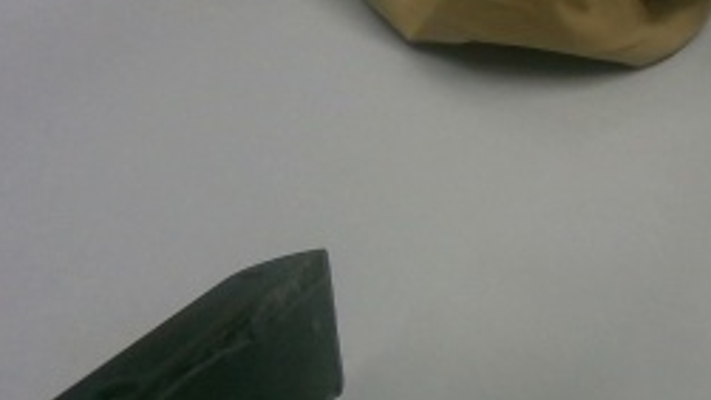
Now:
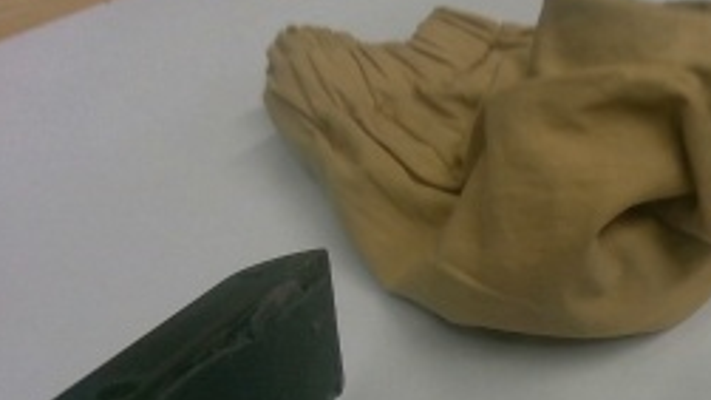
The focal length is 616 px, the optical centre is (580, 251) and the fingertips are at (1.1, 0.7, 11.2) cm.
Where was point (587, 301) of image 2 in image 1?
[575, 12]
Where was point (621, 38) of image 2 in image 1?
out of view
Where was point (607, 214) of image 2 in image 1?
out of view
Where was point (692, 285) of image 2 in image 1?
[663, 31]
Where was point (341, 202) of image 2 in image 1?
out of view
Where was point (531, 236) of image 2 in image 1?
out of view
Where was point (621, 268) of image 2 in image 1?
out of view
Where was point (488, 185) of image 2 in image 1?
out of view
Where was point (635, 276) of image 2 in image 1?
[612, 0]
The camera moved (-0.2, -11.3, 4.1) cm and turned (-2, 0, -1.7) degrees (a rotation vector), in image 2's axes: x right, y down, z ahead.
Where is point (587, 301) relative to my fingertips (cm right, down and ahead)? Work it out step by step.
Match in image 1: (575, 12)
Lens distortion: small
Corrected for the turn = (575, 12) rotated by (2, 0, 1.7) degrees = (582, -13)
Shift in y = -13 − 301 = -314 px
Pixels from centre = -13 − 251 = -264 px
Depth = (focal length × move down − pixels from centre × move ahead) / shift = (616 × (-11.3) − (-264) × 4.1) / (-314) = (-6960.8 − (-1082.4)) / (-314) = -5878.4 / (-314) = 18.7 cm
Right of the camera = (x − centre x) × depth / focal length = (587 − 580) × 18.7 / 616 = 0.2 cm
Down from the camera = (y − centre y) × depth / focal length = (301 − 251) × 18.7 / 616 = 1.5 cm
Offset = (right, down, depth) − fingertips = (0.2, 1.5, 18.7) − (1.1, 0.7, 11.2) = (-0.9, 0.8, 7.5) cm
Between the fingers? no
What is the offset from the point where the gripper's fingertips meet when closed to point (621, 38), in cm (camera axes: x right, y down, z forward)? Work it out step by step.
Match in image 1: out of view, so can't triangulate
Depth by eye ≈ 17.8 cm
Right of the camera = (x − centre x) × depth / focal length = (621 − 580) × 17.8 / 616 = 1.2 cm
Down from the camera = (y − centre y) × depth / focal length = (38 − 251) × 17.8 / 616 = -6.2 cm
Offset = (right, down, depth) − fingertips = (1.2, -6.2, 17.8) − (1.1, 0.7, 11.2) = (0.1, -6.9, 6.6) cm
Between the fingers? no
